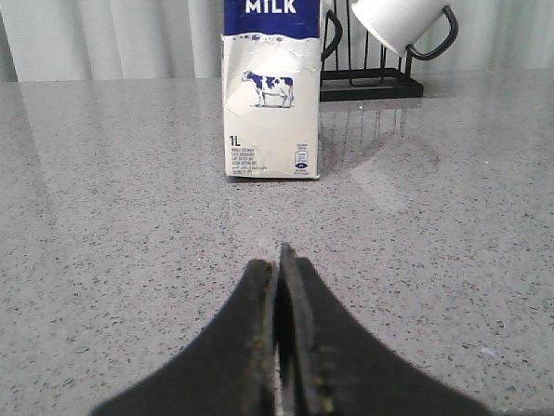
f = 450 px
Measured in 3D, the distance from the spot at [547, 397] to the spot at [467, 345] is 3.5 cm.
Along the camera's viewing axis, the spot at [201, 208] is 33.5 cm out.
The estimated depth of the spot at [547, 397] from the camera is 18.3 cm.
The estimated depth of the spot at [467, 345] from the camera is 20.9 cm.
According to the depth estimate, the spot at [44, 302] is 24.6 cm from the camera.
